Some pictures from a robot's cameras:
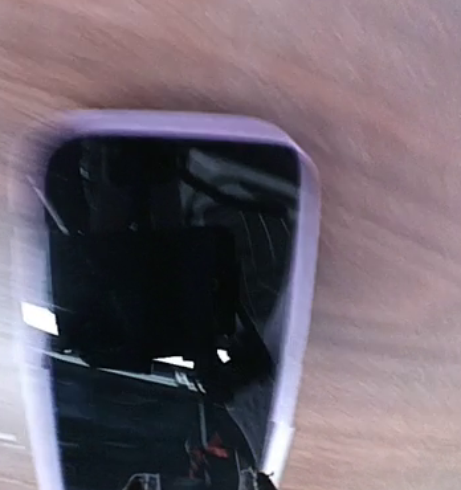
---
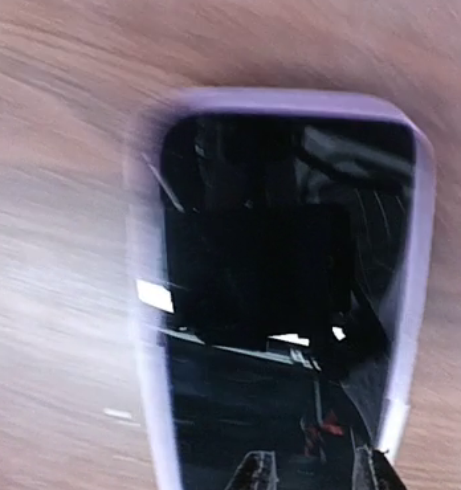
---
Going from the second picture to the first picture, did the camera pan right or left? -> right
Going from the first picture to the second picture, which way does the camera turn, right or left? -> left
